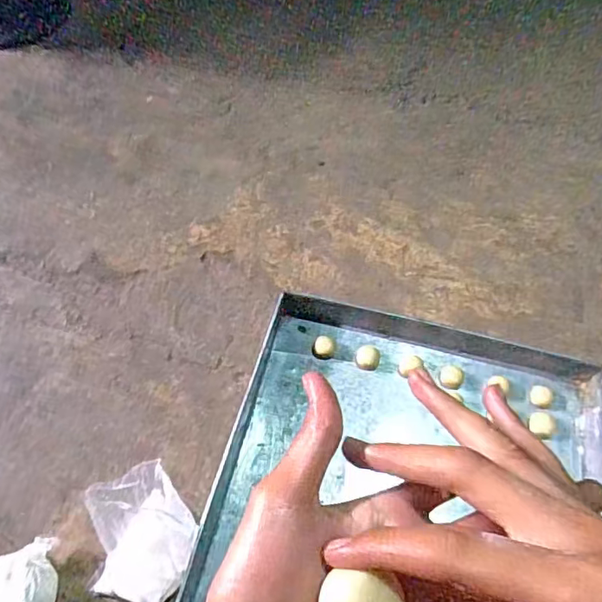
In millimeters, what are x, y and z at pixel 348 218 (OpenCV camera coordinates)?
(72, -126, 792)

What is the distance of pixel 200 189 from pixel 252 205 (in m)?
0.09

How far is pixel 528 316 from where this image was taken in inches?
28.02

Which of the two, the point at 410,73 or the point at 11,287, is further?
the point at 410,73

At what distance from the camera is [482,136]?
888 mm

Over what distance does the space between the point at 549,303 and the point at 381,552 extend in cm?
63.2

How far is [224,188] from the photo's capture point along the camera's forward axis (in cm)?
81.0

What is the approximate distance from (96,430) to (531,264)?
63.0 cm

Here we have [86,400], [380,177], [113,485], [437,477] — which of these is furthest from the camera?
[380,177]

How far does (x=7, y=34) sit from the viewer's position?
95.8 centimetres

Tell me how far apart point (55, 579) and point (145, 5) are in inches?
35.72

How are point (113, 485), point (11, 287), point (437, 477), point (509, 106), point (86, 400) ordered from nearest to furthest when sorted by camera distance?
point (437, 477), point (113, 485), point (86, 400), point (11, 287), point (509, 106)

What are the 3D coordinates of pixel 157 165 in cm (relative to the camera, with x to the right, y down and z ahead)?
(-22.8, -21.6, 82.9)

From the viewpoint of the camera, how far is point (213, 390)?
66.0 cm

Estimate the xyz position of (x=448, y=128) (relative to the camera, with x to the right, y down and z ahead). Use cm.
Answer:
(25.2, -29.4, 88.7)

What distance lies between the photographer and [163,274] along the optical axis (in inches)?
29.03

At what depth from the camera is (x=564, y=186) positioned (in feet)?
2.73

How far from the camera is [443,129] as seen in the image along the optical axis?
0.89m

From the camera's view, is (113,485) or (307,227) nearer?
(113,485)

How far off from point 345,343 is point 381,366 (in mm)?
55

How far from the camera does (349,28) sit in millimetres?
965

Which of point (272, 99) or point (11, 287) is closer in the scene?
point (11, 287)

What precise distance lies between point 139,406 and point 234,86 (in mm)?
603
